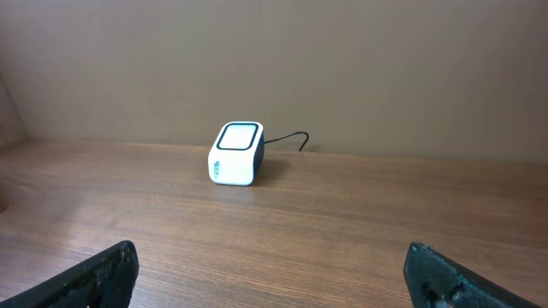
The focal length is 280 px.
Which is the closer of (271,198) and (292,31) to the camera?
(271,198)

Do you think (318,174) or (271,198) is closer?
(271,198)

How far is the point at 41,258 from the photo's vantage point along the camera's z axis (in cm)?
38.0

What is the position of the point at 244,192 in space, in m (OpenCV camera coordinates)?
(-0.049, 0.072, 0.502)

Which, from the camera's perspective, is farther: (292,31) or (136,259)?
(292,31)

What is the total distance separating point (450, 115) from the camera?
552 mm

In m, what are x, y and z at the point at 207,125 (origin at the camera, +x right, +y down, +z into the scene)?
(-0.164, -0.072, 0.717)

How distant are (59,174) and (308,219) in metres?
0.58

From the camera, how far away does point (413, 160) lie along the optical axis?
1.872ft

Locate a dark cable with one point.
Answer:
(293, 133)

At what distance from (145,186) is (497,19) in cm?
70.3

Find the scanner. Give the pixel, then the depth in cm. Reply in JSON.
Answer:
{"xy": [235, 152], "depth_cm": 51.2}

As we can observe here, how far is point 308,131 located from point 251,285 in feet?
1.33

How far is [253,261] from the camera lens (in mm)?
350

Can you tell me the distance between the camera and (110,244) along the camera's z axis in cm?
39.8

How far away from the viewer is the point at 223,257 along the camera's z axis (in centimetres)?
36.1

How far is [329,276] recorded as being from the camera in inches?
12.60

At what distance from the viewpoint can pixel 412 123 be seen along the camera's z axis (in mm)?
579

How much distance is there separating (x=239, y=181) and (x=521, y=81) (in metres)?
0.54
